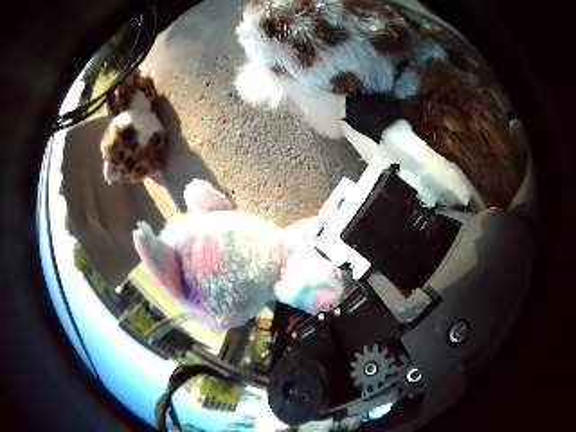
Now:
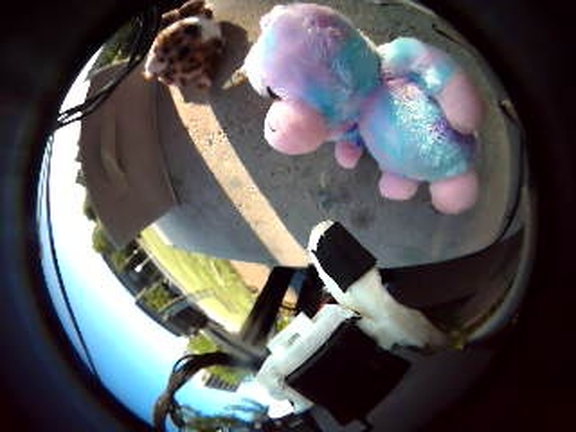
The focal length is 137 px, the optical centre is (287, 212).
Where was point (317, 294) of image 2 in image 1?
[286, 316]
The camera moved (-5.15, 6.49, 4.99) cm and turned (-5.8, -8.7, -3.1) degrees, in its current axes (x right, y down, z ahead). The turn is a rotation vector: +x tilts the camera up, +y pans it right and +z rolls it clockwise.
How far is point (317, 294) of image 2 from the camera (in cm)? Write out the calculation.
Match in image 1: (286, 316)
Lens distortion: too large to triangulate
Estimated depth ~ 38.2 cm
